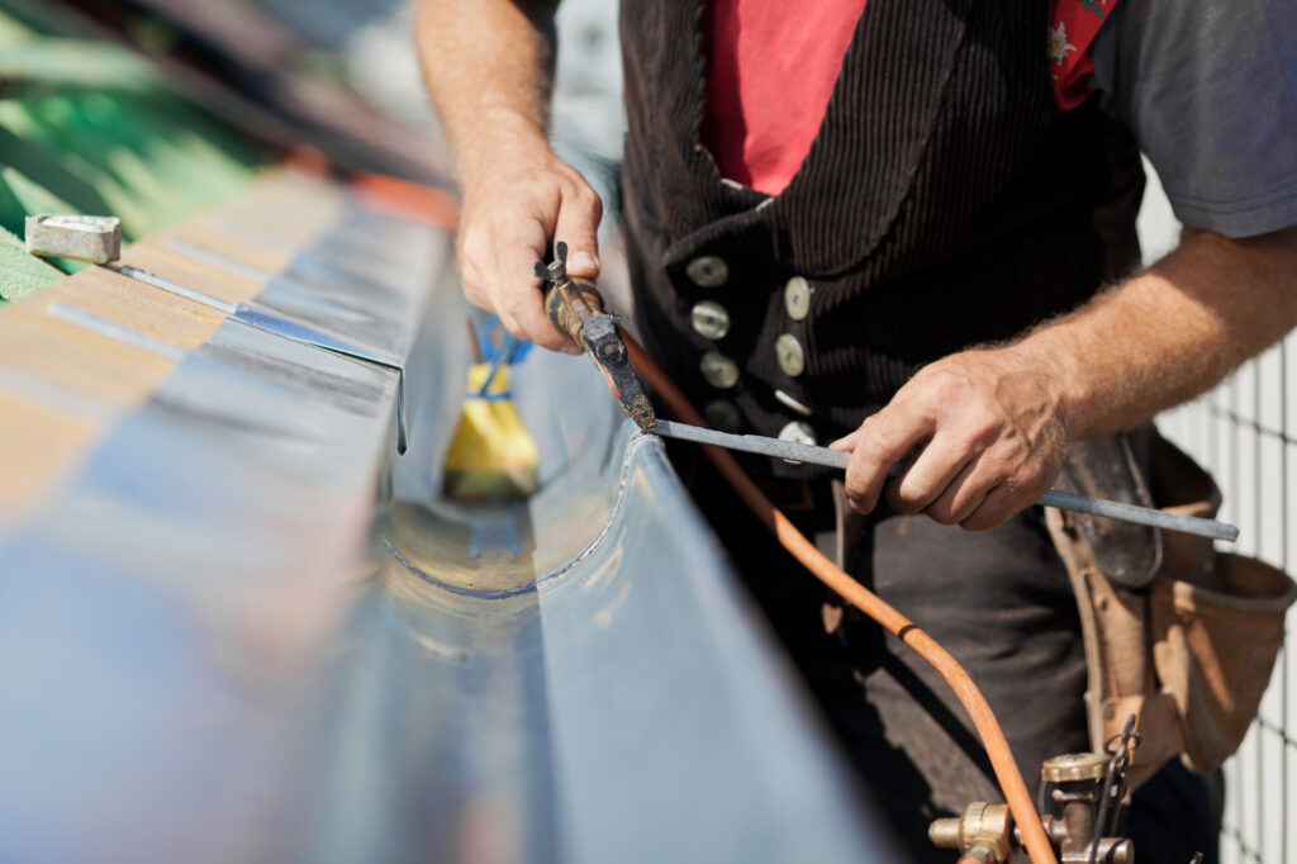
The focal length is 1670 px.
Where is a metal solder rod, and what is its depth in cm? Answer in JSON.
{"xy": [1044, 498], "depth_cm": 88.6}
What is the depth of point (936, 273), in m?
0.97
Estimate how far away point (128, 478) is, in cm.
65.2
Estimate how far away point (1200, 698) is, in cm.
107.7
